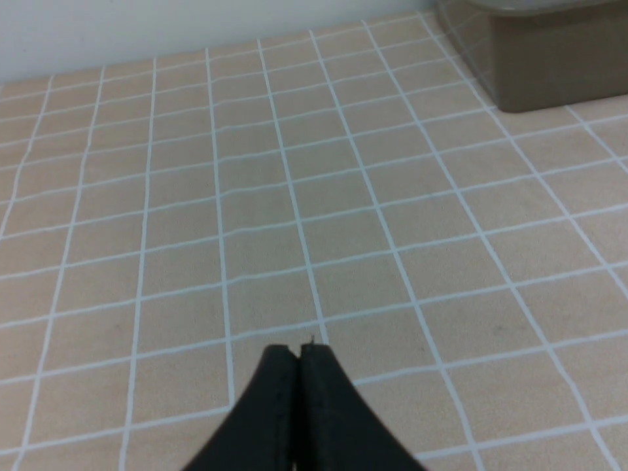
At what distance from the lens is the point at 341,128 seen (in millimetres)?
419

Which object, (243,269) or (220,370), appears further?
(243,269)

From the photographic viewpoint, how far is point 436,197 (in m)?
0.353

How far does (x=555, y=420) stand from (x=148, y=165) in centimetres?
29.8

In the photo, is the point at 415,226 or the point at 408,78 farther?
the point at 408,78

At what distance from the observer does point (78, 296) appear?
0.324 m

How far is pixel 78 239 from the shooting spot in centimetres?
36.0

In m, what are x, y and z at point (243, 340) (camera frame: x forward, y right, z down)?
(0.290, -0.035, 0.052)

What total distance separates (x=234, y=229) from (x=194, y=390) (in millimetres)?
110

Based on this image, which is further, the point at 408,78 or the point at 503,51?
the point at 408,78

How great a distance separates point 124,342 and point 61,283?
67mm

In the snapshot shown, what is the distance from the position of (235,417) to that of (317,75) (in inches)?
16.63

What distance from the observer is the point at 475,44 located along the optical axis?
1.343 feet

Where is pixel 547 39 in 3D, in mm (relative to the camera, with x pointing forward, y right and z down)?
(352, 135, -113)

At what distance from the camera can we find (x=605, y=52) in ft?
1.212

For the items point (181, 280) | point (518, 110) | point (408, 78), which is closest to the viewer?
point (181, 280)

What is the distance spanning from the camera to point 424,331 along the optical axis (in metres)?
0.284

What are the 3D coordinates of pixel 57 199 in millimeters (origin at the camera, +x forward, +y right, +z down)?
(392, -173, -24)

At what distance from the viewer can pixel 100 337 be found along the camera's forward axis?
301mm

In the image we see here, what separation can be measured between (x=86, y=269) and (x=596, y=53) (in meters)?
0.330

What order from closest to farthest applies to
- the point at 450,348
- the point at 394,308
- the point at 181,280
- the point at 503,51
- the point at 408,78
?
1. the point at 450,348
2. the point at 394,308
3. the point at 181,280
4. the point at 503,51
5. the point at 408,78

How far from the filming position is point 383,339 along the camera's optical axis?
282mm

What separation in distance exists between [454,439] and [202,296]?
146 millimetres
